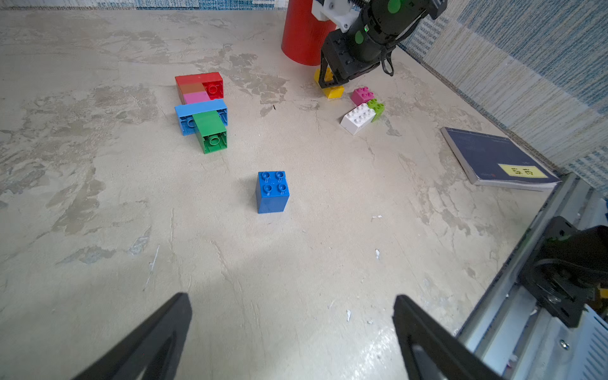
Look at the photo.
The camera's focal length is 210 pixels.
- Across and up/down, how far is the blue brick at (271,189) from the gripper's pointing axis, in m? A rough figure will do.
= left 0.03, down 0.02
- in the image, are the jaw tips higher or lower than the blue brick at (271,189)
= lower
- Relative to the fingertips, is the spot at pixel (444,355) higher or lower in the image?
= lower
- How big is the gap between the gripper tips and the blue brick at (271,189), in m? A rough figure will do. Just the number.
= 0.15
